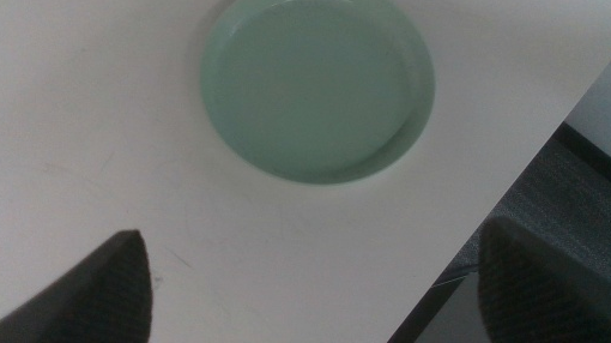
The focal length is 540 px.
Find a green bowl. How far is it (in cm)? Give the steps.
Position in the image: (318, 71)
Edge pixels: (200, 79), (433, 79)
Apparent span = 433 − 200 = 233 px
Actual span ≈ 18.5 cm
Depth = focal length × actual span / apparent span = 540 × 18.5 / 233 = 42.9 cm
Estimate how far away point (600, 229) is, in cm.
119.8
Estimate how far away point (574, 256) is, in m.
1.162
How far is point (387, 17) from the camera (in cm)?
47.1
